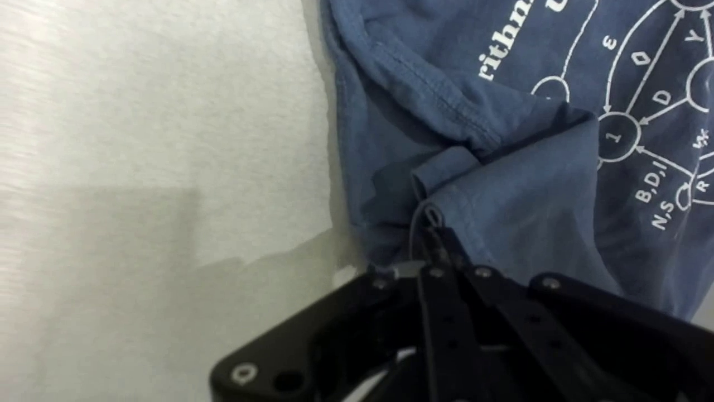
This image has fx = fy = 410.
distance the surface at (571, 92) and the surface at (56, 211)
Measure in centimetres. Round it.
26
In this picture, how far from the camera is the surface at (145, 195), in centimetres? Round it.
19
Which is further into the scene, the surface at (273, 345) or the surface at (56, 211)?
surface at (56, 211)
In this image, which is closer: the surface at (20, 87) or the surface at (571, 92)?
surface at (20, 87)
